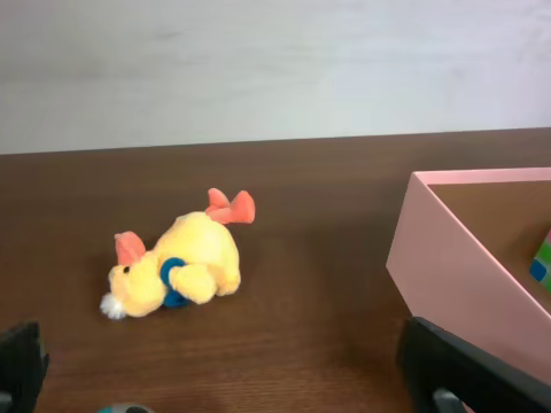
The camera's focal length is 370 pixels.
[request] Were the yellow plush duck dragged directly away from the gripper, would it drift right or left in this view?
[reply] Left
[request] Of the left or right border of the picture, which does the yellow plush duck sit away from?
[reply] Right
